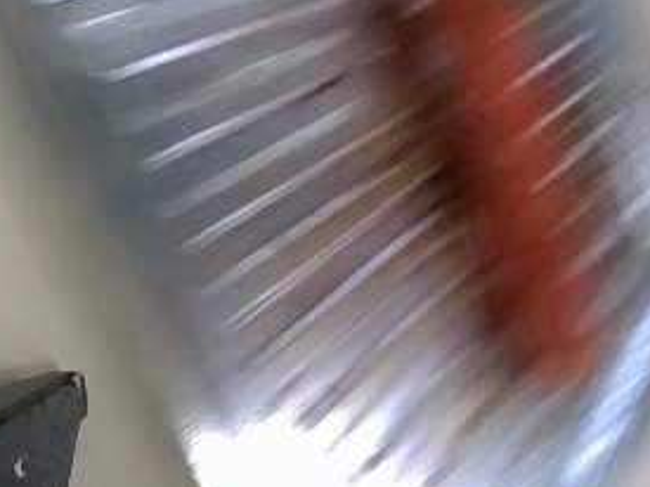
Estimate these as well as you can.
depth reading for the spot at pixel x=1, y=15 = 11 cm
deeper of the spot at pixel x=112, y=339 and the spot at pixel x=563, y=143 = The spot at pixel x=563, y=143
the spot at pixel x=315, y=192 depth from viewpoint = 15 cm
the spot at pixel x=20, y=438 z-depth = 8 cm
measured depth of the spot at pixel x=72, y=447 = 10 cm
